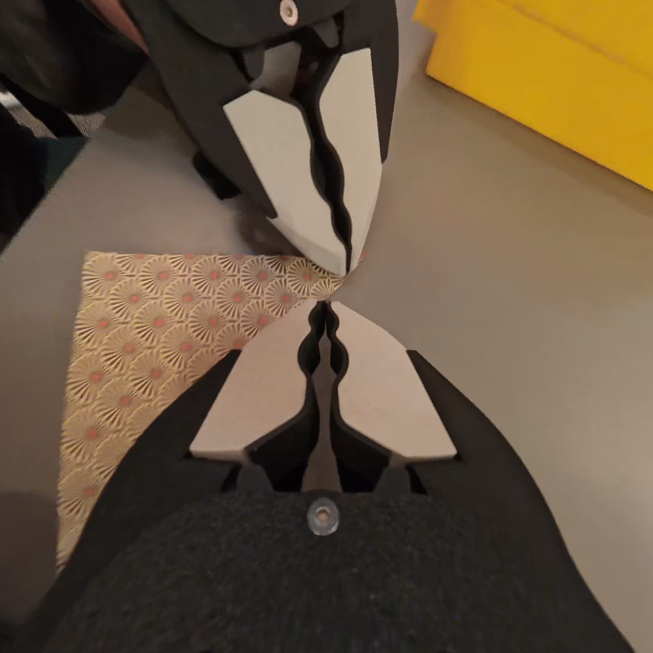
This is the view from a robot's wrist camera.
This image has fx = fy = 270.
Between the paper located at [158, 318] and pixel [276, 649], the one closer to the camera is pixel [276, 649].
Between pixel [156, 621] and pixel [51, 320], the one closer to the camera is pixel [156, 621].
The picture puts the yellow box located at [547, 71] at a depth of 16.0 cm.
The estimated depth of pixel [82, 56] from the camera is 16.8 cm.
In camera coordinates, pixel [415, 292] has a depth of 16.8 cm.
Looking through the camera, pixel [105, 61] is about 17.6 cm away.
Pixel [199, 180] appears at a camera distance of 17.0 cm.
